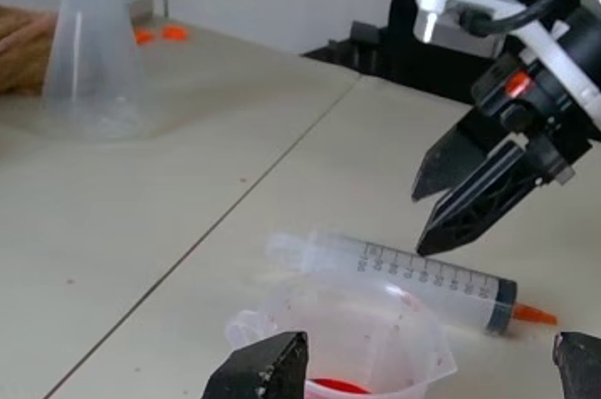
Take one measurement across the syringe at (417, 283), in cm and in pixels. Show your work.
Actual size ≈ 19.7 cm
Opposite edges: (269, 243), (556, 322)
Size in the image = √((556 - 269)² + (322 - 243)²) = 298 px
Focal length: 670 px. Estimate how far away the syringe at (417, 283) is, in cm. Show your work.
Distance = focal length · actual size / size in the image = 670 · 19.7 / 298 = 44.3 cm
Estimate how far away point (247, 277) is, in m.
0.418
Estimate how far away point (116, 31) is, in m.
0.511
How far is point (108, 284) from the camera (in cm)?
38.7
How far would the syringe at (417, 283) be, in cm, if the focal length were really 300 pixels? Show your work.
Distance = focal length · actual size / size in the image = 300 · 19.7 / 298 = 19.8 cm
